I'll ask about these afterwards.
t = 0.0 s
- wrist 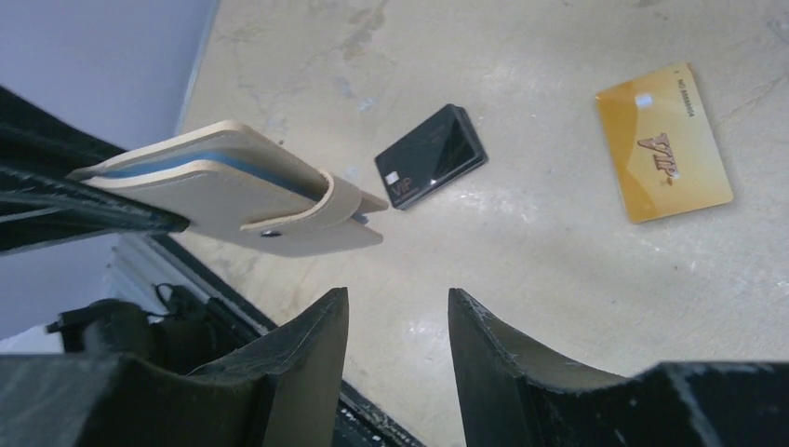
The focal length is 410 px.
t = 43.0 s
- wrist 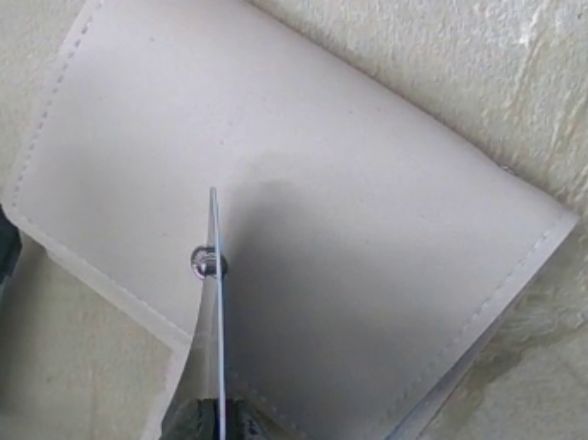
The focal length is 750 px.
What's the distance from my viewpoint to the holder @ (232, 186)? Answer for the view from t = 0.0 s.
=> 12.7 cm.
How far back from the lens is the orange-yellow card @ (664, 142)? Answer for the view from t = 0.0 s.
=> 24.8 cm.
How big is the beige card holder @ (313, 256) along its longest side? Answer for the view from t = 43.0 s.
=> 10.9 cm.
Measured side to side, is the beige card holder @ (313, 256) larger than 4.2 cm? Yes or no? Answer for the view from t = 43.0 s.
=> Yes.
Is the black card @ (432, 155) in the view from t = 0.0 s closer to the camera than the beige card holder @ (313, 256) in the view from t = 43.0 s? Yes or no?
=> No.
